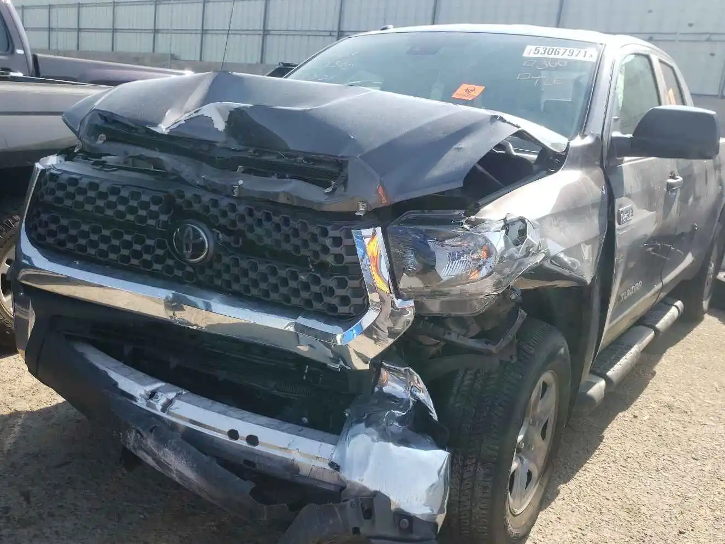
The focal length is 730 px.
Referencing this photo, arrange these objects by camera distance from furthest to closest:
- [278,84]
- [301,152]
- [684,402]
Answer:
[684,402], [278,84], [301,152]

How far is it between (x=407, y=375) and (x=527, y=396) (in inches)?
21.3

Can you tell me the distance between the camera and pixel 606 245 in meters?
3.02

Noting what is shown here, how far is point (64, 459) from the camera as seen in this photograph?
10.2ft

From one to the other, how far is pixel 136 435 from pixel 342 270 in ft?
2.79

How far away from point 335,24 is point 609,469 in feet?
57.3

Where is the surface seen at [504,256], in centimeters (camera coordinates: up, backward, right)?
(4, -211, 41)

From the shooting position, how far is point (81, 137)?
2.54m

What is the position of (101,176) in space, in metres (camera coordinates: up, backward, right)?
(0.31, -2.43, -0.85)

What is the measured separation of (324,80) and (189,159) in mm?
1582

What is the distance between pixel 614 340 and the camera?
3.92 m

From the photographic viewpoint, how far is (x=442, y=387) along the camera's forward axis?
2.45 m

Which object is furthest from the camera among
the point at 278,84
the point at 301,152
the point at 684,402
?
the point at 684,402

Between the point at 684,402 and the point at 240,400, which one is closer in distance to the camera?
the point at 240,400

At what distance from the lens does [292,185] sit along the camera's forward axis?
6.91 feet

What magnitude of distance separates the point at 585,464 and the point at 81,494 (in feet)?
7.44

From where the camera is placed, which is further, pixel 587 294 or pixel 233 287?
pixel 587 294

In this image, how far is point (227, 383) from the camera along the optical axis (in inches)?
94.5

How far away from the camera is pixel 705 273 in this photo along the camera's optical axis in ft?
18.6

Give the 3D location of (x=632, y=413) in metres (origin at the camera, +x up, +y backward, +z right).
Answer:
(-0.82, -4.14, 1.55)

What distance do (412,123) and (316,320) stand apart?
0.70m

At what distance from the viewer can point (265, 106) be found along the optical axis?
7.57 ft

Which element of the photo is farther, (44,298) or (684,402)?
(684,402)
